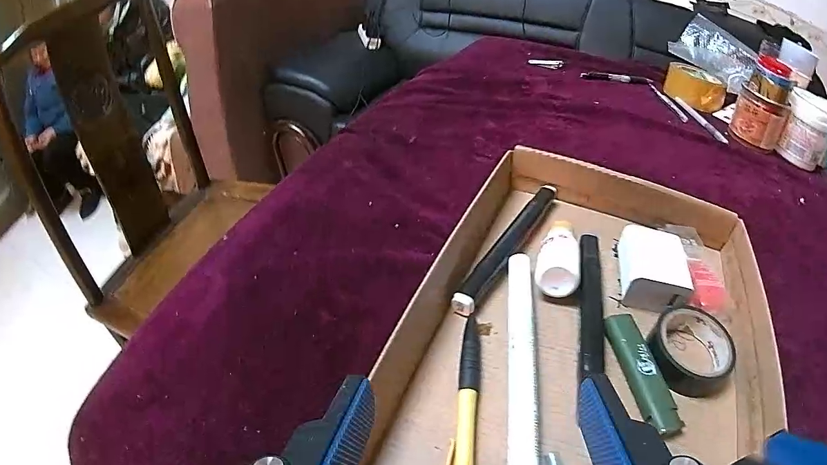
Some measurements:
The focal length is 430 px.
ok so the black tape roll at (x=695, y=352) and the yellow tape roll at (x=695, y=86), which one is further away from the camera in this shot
yellow tape roll
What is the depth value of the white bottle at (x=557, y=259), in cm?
24.9
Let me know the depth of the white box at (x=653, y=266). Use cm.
25.4
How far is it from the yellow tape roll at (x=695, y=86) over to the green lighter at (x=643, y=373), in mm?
547
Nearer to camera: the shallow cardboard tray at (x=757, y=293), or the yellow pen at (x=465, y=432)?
yellow pen
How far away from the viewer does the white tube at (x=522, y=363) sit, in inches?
8.4
